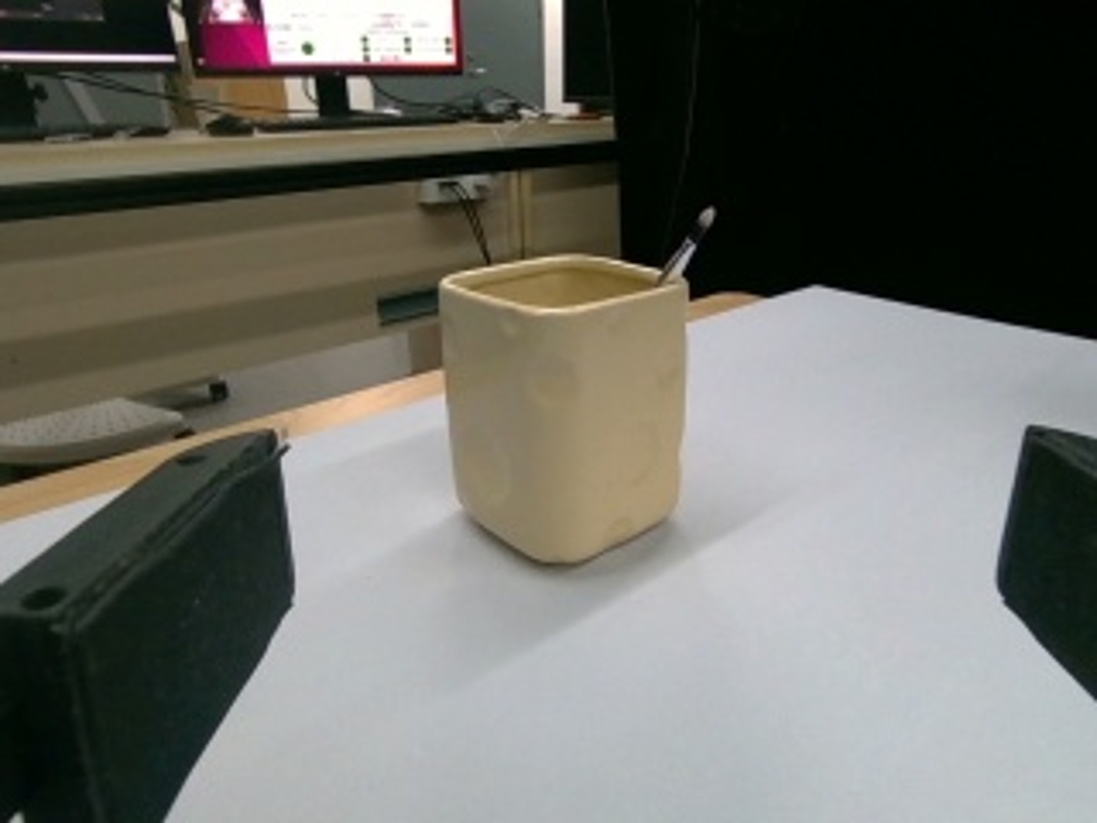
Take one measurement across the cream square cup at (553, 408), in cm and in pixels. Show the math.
True size ≈ 9.7 cm
Endpoints: (447, 408), (683, 408)
Apparent size = 683 − 447 = 236 px
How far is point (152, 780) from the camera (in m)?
0.064
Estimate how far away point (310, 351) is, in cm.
150.5
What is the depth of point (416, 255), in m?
1.567
